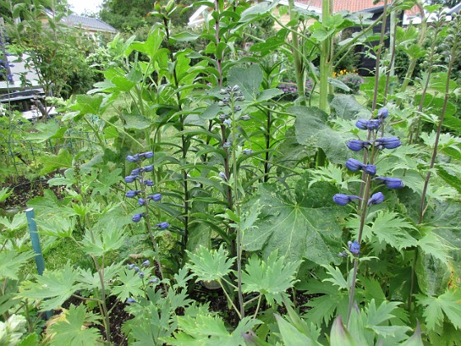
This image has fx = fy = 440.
the blue flower bud near (343, 198) depth value: 3.1 ft
nearer item, the palmate leaf near (296, 222) vs the delphinium plant near (367, 180): the delphinium plant
depth reading for the blue metal stake near (36, 245): 4.2 ft
pixel (405, 262) depth estimate: 4.3 ft
3D distance between the delphinium plant near (367, 180) and the blue metal stake near (36, 245): 3.1 ft
camera depth of pixel (321, 255): 3.8 ft
pixel (268, 203) distance from viewpoint: 4.2 ft
pixel (263, 241) observed depth: 4.0 ft
